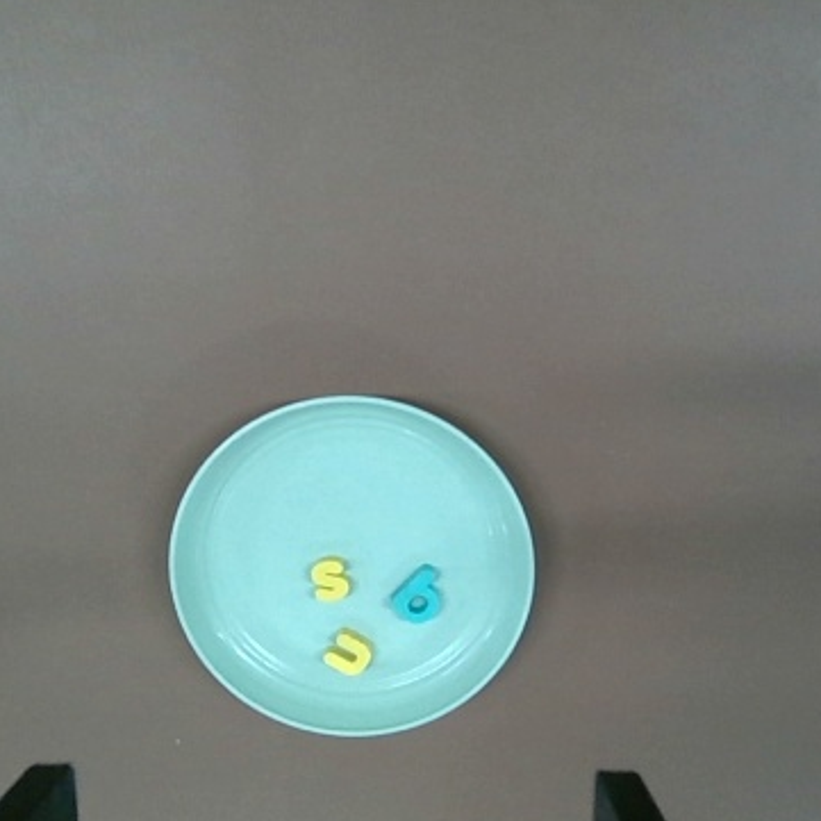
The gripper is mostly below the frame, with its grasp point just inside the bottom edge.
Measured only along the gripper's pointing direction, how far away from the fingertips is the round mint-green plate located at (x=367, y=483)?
32.3 cm

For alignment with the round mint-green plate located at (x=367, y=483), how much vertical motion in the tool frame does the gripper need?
up: 1.5 cm

